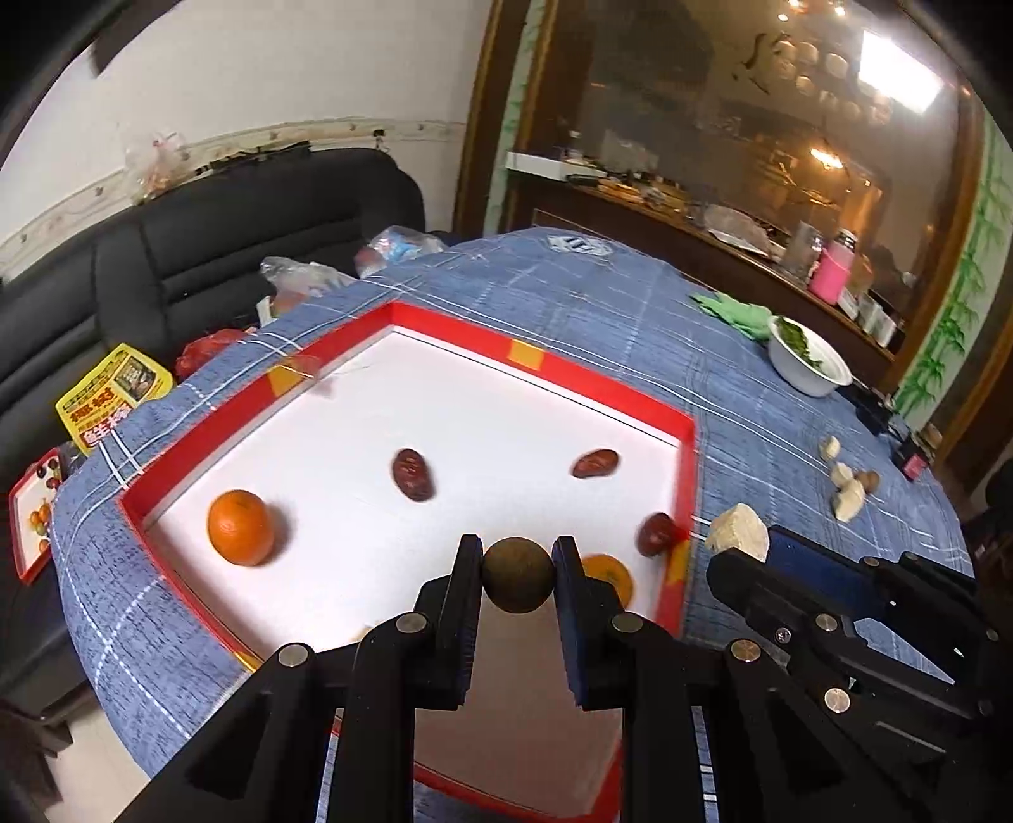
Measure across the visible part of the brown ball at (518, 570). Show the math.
True size ≈ 2.3 cm
Endpoints: (518, 537), (518, 614)
Apparent size = 614 − 537 = 77 px
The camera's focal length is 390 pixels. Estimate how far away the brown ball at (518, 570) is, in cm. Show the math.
Distance from the camera = focal length × true size / apparent size = 390 × 2.3 / 77 = 11.6 cm
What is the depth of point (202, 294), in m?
0.69
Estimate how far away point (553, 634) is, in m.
0.16
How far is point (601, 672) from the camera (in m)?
0.07
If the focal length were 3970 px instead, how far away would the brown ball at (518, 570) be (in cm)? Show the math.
Distance from the camera = focal length × true size / apparent size = 3970 × 2.3 / 77 = 118.6 cm
